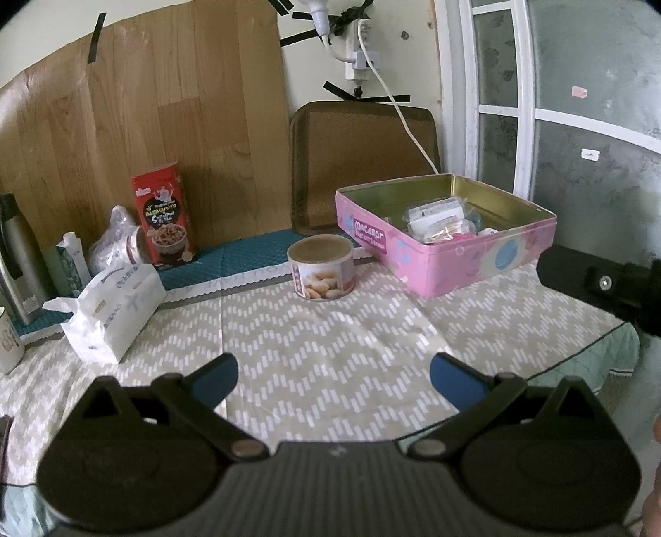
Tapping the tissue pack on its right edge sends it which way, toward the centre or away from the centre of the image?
away from the centre

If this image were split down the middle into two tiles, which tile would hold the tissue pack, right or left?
left

